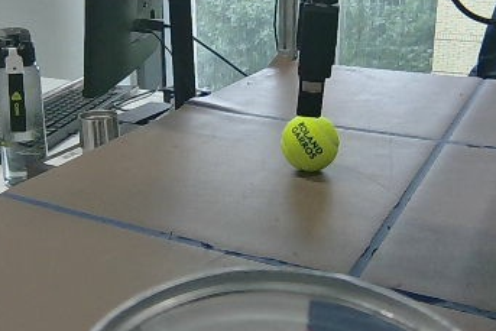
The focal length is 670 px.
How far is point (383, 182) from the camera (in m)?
0.758
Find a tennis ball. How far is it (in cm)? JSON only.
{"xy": [310, 145], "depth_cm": 76.1}
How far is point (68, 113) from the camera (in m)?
1.294
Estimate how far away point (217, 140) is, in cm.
91.1
